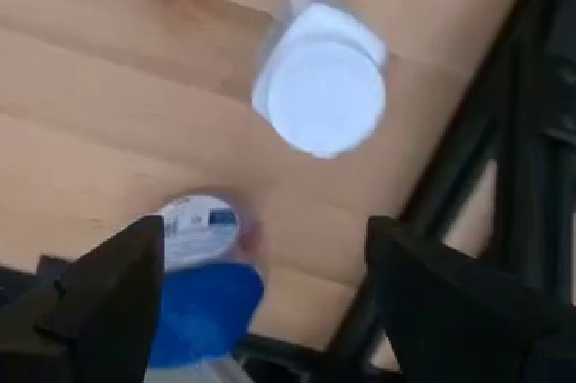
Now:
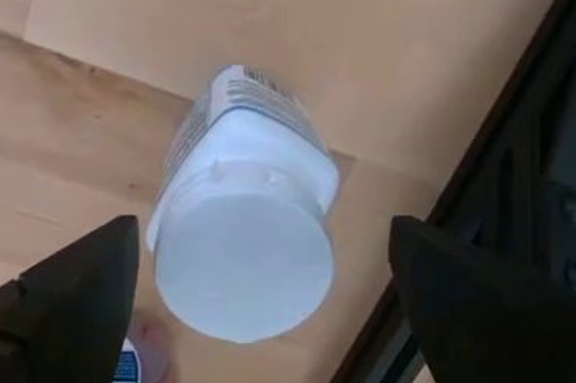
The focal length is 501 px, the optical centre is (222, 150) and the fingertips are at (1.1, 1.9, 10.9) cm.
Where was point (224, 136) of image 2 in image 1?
[307, 19]
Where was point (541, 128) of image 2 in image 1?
[541, 16]
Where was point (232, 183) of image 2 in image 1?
[317, 43]
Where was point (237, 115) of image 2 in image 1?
[314, 6]
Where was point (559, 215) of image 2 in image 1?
[554, 78]
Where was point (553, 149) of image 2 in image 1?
[550, 28]
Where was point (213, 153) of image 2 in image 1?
[302, 29]
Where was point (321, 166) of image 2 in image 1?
[373, 36]
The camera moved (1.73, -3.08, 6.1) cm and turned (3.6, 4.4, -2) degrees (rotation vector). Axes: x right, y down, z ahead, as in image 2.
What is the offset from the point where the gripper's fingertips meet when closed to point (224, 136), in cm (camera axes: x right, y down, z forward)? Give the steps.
In image 1: (307, 19)
Lens distortion: small
Corrected for the turn = (307, 19) rotated by (-3.6, -4.4, 2) degrees = (271, 56)
Disparity in y = 56 − 136 = -80 px
Pixels from centre = 56 − 150 = -94 px
Depth = (focal length × move down − pixels from centre × move ahead) / disparity = (501 × (-3.08) − (-94) × 6.1) / (-80) = (-1543.08 − (-573.4)) / (-80) = -969.68 / (-80) = 12.1 cm
Right of the camera = (x − centre x) × depth / focal length = (224 − 222) × 12.1 / 501 = 0.0 cm
Down from the camera = (y − centre y) × depth / focal length = (136 − 150) × 12.1 / 501 = -0.3 cm
Offset = (right, down, depth) − fingertips = (0.0, -0.3, 12.1) − (1.1, 1.9, 10.9) = (-1.1, -2.2, 1.2) cm
Would closing now pinch that exact spot? no
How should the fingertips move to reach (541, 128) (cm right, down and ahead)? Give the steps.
In image 1: (541, 16)
Lens distortion: small
Corrected for the turn = (541, 16) rotated by (-3.6, -4.4, 2) degrees = (489, 64)
Disparity in y = 64 − 128 = -64 px
Pixels from centre = 64 − 150 = -86 px
Depth = (focal length × move down − pixels from centre × move ahead) / disparity = (501 × (-3.08) − (-86) × 6.1) / (-64) = (-1543.08 − (-524.6)) / (-64) = -1018.48 / (-64) = 15.9 cm
Right of the camera = (x − centre x) × depth / focal length = (541 − 222) × 15.9 / 501 = 10.1 cm
Down from the camera = (y − centre y) × depth / focal length = (128 − 150) × 15.9 / 501 = -0.7 cm
Offset = (right, down, depth) − fingertips = (10.1, -0.7, 15.9) − (1.1, 1.9, 10.9) = (9.0, -2.6, 5.0) cm
Would closing now pinch that exact spot? no
